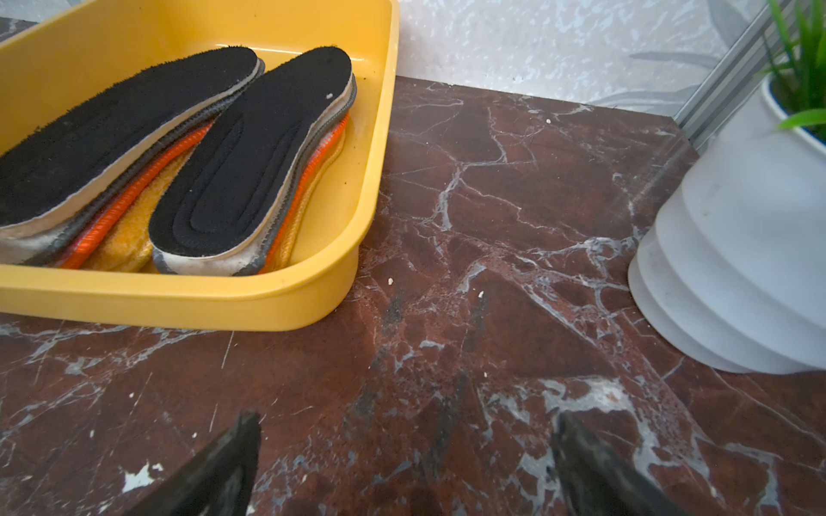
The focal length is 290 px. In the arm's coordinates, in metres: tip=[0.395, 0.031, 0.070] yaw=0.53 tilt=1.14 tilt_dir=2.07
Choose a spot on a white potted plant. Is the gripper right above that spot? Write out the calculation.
White potted plant: at (727, 273)
Going straight down, the gripper lands at: (395, 451)
Gap right in the picture ≈ 0.156 m
Gap up in the picture ≈ 0.064 m
Picture right, in the arm's axes = (cos(yaw), sin(yaw)) = (cos(0.53), sin(0.53)) = (0.863, 0.506)
Picture up, in the arm's axes = (-sin(yaw), cos(yaw)) = (-0.506, 0.863)
Move = gap right × picture right + gap up × picture up = 0.156 × (0.863, 0.506) + 0.064 × (-0.506, 0.863) = (0.102, 0.134) m
Target = tip + move = (0.395, 0.031) + (0.102, 0.134) = (0.497, 0.165) m
Length of the move = √(0.102² + 0.134²) = 0.168 m
Lined up (within 0.02 m)? 0.168 ≥ 0.02, so no
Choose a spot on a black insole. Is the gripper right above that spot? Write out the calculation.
Black insole: at (219, 198)
Going straight down, the gripper lands at: (395, 451)
Gap right in the picture ≈ -0.110 m
Gap up in the picture ≈ 0.115 m
Picture right, in the arm's axes = (cos(yaw), sin(yaw)) = (cos(0.53), sin(0.53)) = (0.863, 0.506)
Picture up, in the arm's axes = (-sin(yaw), cos(yaw)) = (-0.506, 0.863)
Move = gap right × picture right + gap up × picture up = -0.110 × (0.863, 0.506) + 0.115 × (-0.506, 0.863) = (-0.153, 0.044) m
Target = tip + move = (0.395, 0.031) + (-0.153, 0.044) = (0.242, 0.075) m
Length of the move = √((-0.153)² + 0.044²) = 0.159 m
Lined up (within 0.02 m)? 0.159 ≥ 0.02, so no
